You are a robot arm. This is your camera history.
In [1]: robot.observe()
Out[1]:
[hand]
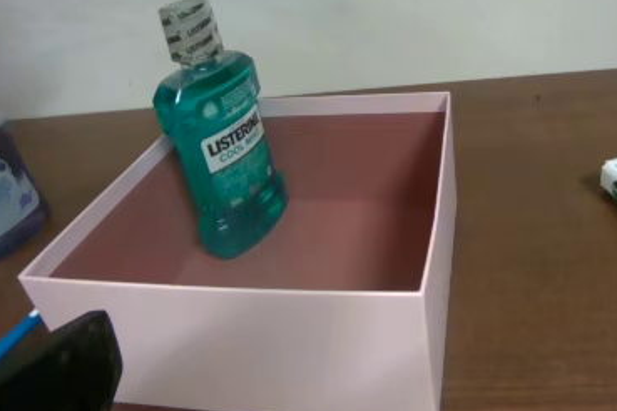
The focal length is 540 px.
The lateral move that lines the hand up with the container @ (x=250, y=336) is 57 millimetres left.
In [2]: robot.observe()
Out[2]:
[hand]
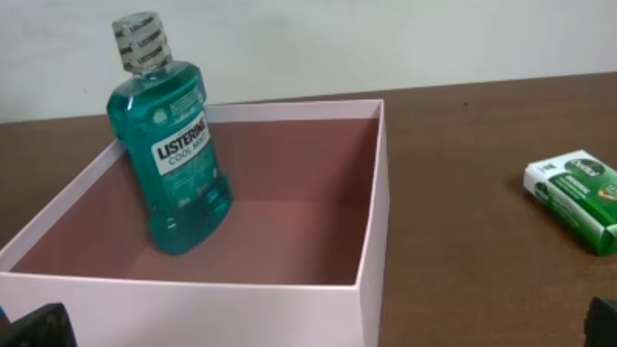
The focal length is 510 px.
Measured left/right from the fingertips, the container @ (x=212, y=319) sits 49 millimetres left.
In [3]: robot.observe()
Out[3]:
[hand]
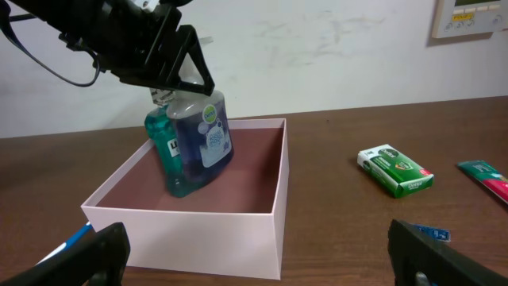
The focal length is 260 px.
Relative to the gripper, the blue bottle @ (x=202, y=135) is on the left.
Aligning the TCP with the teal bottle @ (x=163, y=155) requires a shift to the left.
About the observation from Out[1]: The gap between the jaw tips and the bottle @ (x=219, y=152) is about 280 millimetres.
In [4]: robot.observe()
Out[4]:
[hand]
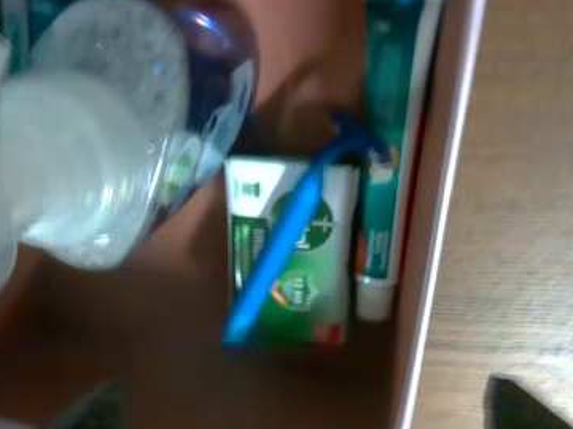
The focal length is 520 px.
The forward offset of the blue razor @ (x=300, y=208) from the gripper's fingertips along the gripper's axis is 124 millimetres.
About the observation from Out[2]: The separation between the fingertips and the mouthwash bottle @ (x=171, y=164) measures 283 millimetres.
